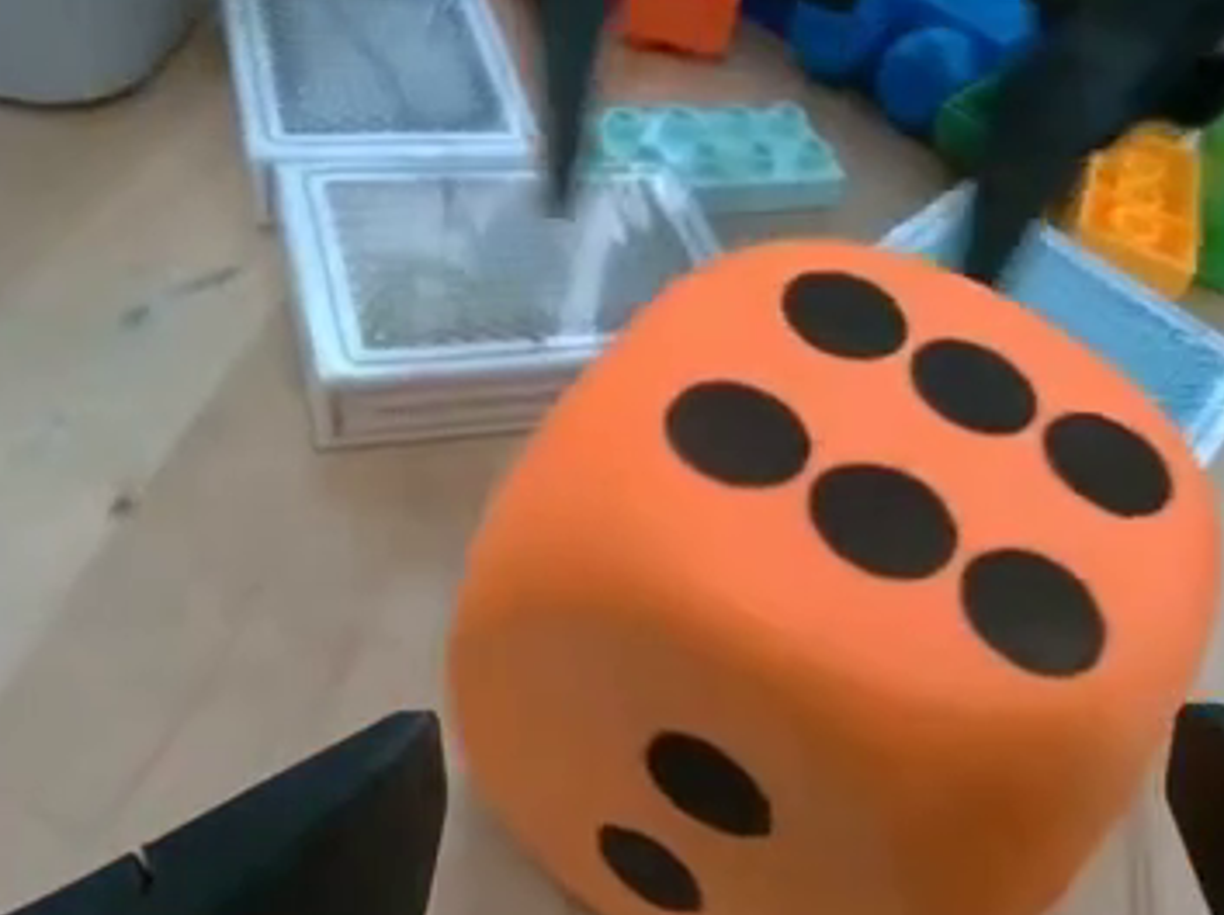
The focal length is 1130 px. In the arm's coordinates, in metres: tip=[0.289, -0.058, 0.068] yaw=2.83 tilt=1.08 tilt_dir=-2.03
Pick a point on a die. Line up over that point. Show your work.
Die: pixel (844, 622)
Going straight down, the gripper lands at: (799, 746)
Gap right in the picture ≈ 0.001 m
Gap up in the picture ≈ 0.008 m
Picture right, in the arm's axes = (cos(yaw), sin(yaw)) = (cos(2.83), sin(2.83)) = (-0.952, 0.307)
Picture up, in the arm's axes = (-sin(yaw), cos(yaw)) = (-0.307, -0.952)
Move = gap right * picture right + gap up * picture up = 0.001 * (-0.952, 0.307) + 0.008 * (-0.307, -0.952) = (-0.003, -0.007) m
Goal = tip + move = (0.289, -0.058) + (-0.003, -0.007) = (0.286, -0.065) m
Distance to move = sqrt((-0.003)^2 + (-0.007)^2) = 0.008 m
Lined up to begin with (within 0.02 m)? 0.008 < 0.02, so yes
